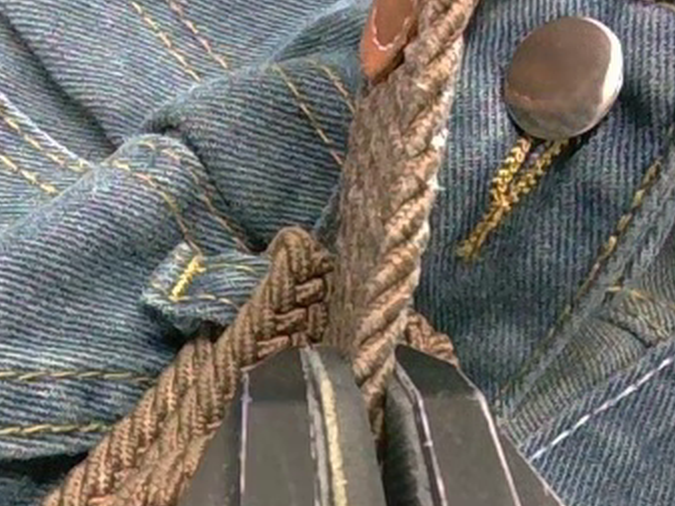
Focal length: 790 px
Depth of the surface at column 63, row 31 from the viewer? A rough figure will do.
145 mm
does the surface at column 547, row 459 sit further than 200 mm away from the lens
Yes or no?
no
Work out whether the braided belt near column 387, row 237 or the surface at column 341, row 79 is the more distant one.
the surface at column 341, row 79
